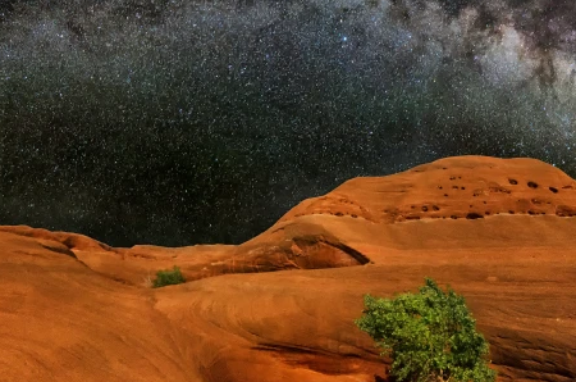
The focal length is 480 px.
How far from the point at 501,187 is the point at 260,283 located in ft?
64.6

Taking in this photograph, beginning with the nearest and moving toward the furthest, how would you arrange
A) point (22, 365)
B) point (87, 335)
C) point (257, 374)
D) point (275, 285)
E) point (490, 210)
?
1. point (22, 365)
2. point (87, 335)
3. point (257, 374)
4. point (275, 285)
5. point (490, 210)

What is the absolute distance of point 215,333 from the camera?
1898 cm

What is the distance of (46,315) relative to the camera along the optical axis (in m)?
12.9

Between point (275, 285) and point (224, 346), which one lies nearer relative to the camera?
point (224, 346)

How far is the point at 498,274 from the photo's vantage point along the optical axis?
20358 mm

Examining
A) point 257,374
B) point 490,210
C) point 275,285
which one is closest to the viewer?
point 257,374

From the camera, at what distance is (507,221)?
3093 centimetres

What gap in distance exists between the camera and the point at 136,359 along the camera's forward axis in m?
13.1

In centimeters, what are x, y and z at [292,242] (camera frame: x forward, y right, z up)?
(3314, 26, -362)

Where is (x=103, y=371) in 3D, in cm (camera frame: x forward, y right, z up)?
(1169, -461, -449)

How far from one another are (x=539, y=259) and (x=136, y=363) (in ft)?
64.1

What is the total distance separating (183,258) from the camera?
44745 mm

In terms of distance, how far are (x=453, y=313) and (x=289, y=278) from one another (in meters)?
9.97

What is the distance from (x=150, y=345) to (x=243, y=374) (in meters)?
4.52

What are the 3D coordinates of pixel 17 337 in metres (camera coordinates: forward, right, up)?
(11.22, -6.55, -3.56)

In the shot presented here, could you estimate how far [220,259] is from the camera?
37.3 meters

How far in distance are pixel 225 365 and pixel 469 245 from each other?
18.4 m

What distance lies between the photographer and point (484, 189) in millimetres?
33805

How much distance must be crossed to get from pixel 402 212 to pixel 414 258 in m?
7.47

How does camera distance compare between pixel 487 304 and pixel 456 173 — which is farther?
pixel 456 173

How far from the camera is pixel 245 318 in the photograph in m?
19.5
